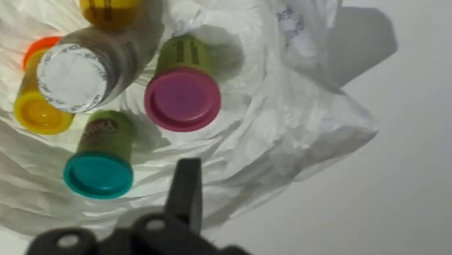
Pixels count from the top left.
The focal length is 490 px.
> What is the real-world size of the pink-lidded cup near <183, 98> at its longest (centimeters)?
I'd put the pink-lidded cup near <183, 98> at 6.5 centimeters.
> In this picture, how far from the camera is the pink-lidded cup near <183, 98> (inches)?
Its depth is about 12.7 inches.
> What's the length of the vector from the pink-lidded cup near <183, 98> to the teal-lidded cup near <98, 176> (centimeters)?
About 10.0 centimeters apart.
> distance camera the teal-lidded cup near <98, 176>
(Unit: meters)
About 0.367 meters from the camera.
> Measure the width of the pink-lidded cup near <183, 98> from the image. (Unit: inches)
About 1.8 inches, judging by the image.
